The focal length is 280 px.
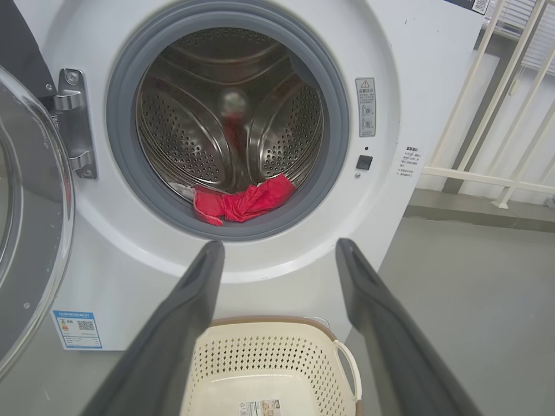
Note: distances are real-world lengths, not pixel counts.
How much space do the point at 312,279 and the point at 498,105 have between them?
1551mm

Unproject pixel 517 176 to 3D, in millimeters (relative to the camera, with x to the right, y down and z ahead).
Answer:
(1345, -178, 1527)

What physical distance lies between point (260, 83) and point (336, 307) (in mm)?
545

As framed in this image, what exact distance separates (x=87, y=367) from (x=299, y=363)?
426mm

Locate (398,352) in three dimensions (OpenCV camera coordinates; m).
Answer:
(0.027, 0.032, 0.060)

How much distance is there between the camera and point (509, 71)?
131.1 cm

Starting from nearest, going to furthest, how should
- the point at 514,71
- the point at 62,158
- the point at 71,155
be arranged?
1. the point at 62,158
2. the point at 71,155
3. the point at 514,71

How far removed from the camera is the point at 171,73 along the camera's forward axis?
0.67m

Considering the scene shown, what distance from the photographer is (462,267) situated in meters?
1.10

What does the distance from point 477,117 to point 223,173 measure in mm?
1462

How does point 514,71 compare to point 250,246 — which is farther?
point 514,71

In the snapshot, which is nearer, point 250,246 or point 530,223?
point 250,246

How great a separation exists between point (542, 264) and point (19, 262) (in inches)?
69.14

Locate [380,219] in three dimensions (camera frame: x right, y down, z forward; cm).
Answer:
(17.6, 2.1, 47.3)

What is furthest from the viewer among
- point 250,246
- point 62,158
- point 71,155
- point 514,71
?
point 514,71

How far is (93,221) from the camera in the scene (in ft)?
1.35

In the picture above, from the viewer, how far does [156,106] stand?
701mm

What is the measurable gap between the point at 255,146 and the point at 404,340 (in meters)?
0.72

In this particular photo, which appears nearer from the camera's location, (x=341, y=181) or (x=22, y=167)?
(x=22, y=167)

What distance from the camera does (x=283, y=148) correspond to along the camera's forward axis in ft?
2.51

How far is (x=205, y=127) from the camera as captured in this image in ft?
2.40

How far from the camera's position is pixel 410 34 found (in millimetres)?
348

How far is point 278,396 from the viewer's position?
538 millimetres
